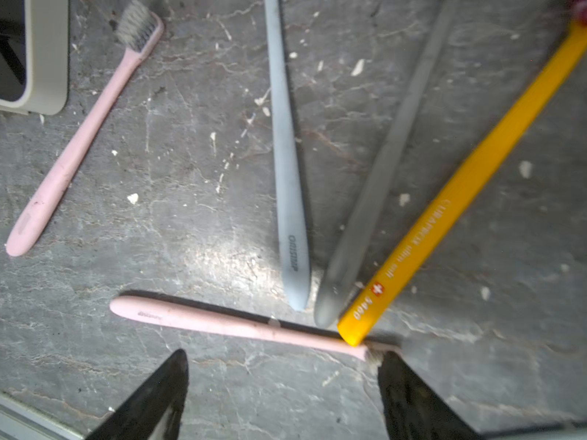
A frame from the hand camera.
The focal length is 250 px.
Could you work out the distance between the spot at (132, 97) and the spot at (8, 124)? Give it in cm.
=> 9.8
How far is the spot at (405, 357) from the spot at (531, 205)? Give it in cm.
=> 9.3
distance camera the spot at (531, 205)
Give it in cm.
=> 11.4
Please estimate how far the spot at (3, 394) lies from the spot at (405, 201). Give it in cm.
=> 36.0
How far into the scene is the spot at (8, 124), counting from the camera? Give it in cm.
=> 15.7
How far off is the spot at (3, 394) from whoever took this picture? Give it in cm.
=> 21.2
